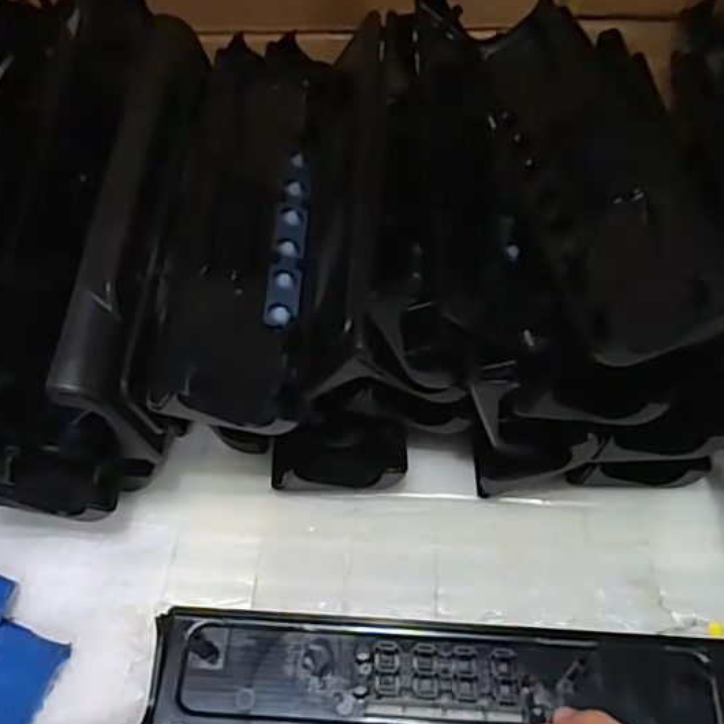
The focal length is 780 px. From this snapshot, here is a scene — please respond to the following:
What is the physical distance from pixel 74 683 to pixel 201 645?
0.057 m

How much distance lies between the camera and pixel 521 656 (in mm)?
323

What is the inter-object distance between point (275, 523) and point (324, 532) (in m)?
0.025

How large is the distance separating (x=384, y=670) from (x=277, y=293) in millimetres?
192

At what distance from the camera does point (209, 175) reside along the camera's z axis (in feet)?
1.393

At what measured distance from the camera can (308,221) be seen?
1.426 ft

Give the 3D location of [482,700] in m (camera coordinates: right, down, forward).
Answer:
(0.051, 0.144, 0.315)

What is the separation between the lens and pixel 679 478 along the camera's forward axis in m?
0.384

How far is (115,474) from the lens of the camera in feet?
1.196

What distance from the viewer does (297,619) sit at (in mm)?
343

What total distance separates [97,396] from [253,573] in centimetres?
10.8

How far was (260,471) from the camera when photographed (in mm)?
399

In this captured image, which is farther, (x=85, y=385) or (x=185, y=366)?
(x=185, y=366)

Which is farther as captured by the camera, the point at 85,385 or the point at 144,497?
the point at 144,497

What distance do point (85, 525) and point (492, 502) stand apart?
201 mm

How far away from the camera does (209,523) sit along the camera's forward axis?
0.380 meters

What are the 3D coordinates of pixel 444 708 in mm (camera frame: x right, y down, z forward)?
(35, 146, 313)

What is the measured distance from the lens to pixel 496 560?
362 mm

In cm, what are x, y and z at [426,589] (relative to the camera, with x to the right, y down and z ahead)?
(3.0, 10.7, 35.4)

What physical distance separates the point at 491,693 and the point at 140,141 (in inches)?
12.02
